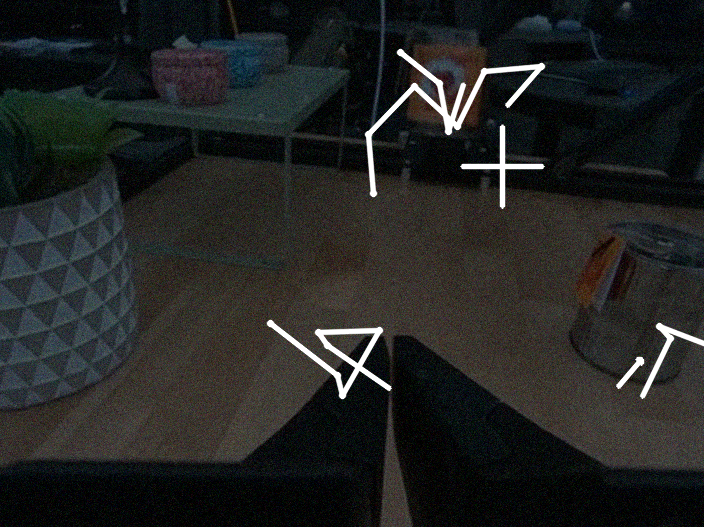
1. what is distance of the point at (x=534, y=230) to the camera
58.6 centimeters
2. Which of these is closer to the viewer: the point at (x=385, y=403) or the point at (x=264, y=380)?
the point at (x=385, y=403)
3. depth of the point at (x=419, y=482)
8.1 centimeters
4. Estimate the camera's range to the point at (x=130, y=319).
34.1 centimeters
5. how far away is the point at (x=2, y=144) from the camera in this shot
24.2 centimeters
